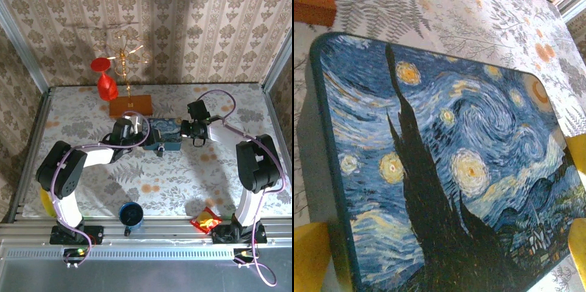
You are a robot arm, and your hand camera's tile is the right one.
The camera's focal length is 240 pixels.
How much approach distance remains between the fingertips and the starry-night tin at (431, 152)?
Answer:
~2cm
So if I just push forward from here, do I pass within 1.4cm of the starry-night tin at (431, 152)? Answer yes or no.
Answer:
no
